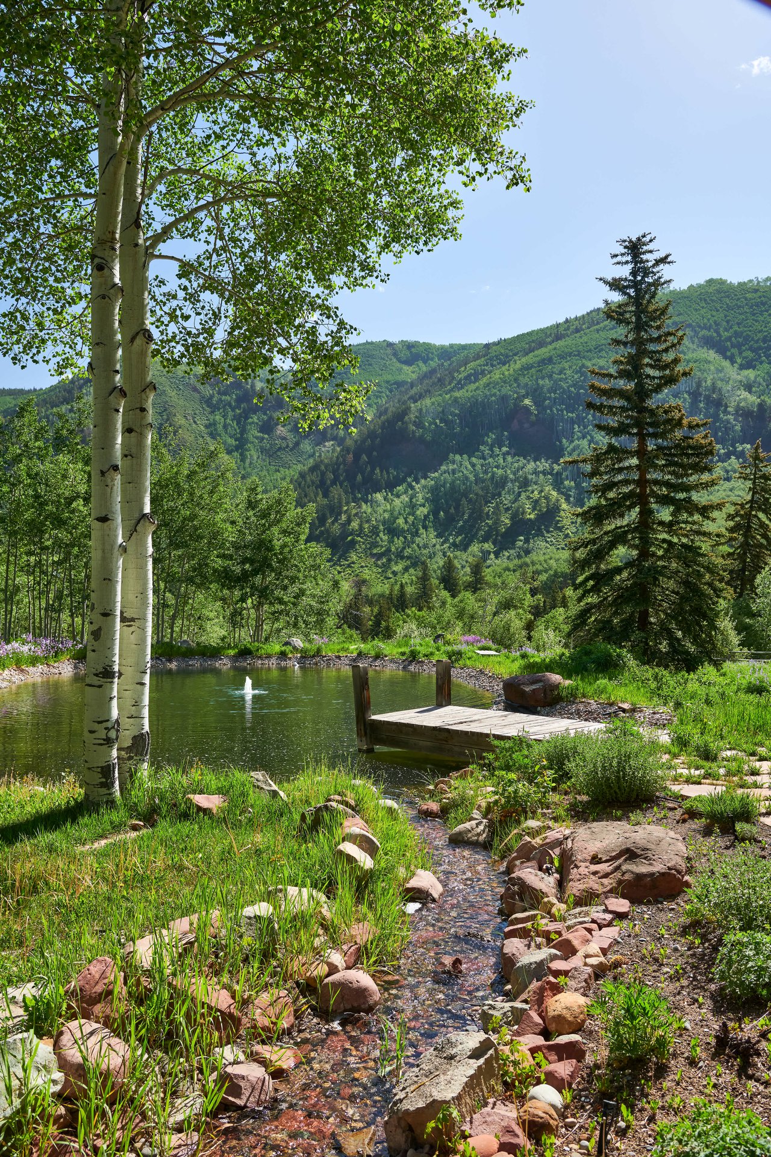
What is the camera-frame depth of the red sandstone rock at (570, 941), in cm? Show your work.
Edges: (551, 948), (584, 928)
True size across the view ≈ 21.9 cm
Size in the image = √((584 − 551)² + (948 − 928)²) = 39 px
Focal length ≈ 670 px
Depth = focal length × true size ÷ size in the image = 670 × 21.9 ÷ 39 = 376.2 cm
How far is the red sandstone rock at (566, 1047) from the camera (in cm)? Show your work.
Edges: (541, 1050), (586, 1047)
True size across the view ≈ 19.5 cm
Size in the image = √((586 − 541)² + (1050 − 1047)²) = 45 px
Depth = focal length × true size ÷ size in the image = 670 × 19.5 ÷ 45 = 290.3 cm
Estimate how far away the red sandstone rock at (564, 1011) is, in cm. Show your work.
Edges: (544, 1013), (586, 1013)
True size across the view ≈ 19.3 cm
Size in the image = 586 − 544 = 42 px
Depth = focal length × true size ÷ size in the image = 670 × 19.3 ÷ 42 = 307.9 cm
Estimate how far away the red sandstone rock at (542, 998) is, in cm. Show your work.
Edges: (554, 977), (531, 1010)
True size across the view ≈ 20.3 cm
Size in the image = √((554 − 531)² + (1010 − 977)²) = 40 px
Depth = focal length × true size ÷ size in the image = 670 × 20.3 ÷ 40 = 340.0 cm
